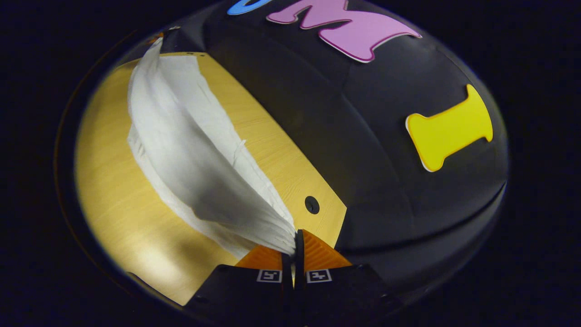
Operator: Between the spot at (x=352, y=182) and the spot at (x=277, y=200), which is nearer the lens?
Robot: spot at (x=277, y=200)
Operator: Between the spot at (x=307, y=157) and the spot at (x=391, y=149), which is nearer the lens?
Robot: spot at (x=391, y=149)
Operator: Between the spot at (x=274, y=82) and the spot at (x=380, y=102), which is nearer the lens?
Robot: spot at (x=380, y=102)
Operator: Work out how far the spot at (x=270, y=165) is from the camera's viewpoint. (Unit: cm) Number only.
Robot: 33.0
